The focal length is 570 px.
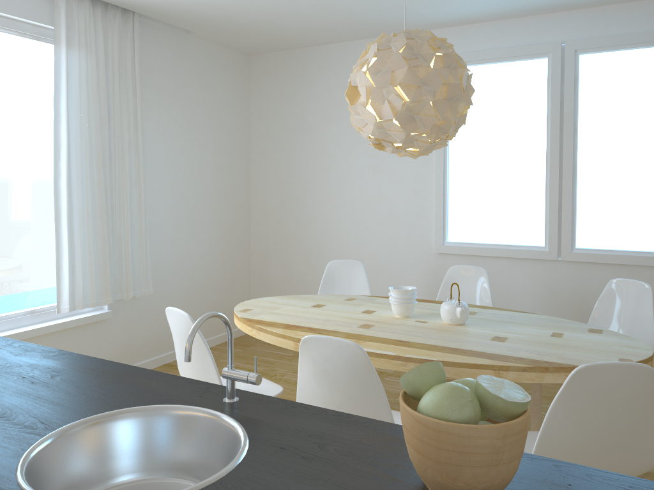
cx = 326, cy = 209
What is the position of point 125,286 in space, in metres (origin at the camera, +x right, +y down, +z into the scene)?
(-1.45, 0.56, 4.07)

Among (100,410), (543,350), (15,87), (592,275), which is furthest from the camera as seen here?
(592,275)

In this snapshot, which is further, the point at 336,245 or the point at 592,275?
the point at 336,245

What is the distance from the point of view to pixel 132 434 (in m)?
1.21

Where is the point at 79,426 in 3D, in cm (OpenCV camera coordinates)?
(-50, 44, 115)

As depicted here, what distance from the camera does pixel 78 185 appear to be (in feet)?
12.2

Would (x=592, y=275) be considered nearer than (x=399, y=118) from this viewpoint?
No

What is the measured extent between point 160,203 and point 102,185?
2.18ft

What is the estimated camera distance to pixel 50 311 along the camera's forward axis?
3.74m

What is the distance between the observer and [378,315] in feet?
10.2

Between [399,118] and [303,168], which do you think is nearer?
[399,118]

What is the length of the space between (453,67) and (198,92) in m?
2.79

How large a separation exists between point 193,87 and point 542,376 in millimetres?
3658

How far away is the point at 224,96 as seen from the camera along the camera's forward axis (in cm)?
515

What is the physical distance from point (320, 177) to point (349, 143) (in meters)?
0.41

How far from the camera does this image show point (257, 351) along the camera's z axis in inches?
194

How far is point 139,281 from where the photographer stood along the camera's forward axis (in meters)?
4.21

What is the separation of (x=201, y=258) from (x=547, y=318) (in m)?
2.96

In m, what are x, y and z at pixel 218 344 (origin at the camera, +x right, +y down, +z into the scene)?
(-0.99, 1.23, 5.12)

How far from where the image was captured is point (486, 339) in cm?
263

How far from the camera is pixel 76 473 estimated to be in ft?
3.70

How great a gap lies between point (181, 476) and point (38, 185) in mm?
3016

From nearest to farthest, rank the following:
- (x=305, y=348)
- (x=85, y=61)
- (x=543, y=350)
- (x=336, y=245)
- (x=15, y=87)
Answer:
(x=305, y=348)
(x=543, y=350)
(x=15, y=87)
(x=85, y=61)
(x=336, y=245)
